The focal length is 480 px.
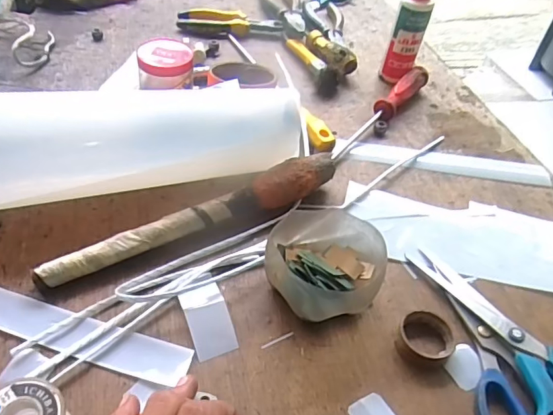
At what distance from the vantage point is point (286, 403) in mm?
336

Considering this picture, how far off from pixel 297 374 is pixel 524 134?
180.5 centimetres

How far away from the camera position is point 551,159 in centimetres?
177.9

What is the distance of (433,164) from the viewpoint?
554 millimetres

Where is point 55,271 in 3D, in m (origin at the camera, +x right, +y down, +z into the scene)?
(-0.175, 0.051, 0.367)

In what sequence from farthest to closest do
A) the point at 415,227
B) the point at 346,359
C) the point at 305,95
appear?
the point at 305,95, the point at 415,227, the point at 346,359

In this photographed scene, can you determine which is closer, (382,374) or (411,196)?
(382,374)

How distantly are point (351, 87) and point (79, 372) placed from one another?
0.50 metres

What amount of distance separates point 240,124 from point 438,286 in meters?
0.26

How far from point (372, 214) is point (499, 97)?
194.0 centimetres

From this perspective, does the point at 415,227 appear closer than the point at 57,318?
No

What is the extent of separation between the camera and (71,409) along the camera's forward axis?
31.0 centimetres

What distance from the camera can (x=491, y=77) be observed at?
2.31 meters

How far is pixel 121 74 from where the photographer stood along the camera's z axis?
1.983ft

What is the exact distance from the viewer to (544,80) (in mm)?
2221

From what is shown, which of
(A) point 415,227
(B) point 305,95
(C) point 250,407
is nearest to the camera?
(C) point 250,407

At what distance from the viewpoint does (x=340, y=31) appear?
757 mm

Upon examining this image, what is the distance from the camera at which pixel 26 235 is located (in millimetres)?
411

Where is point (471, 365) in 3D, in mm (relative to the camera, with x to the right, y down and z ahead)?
(148, 121, 374)

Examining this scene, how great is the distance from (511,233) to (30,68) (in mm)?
593

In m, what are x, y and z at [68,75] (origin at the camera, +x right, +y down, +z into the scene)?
(-0.267, -0.168, 0.604)

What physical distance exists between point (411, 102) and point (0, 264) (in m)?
0.52

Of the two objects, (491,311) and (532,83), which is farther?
(532,83)
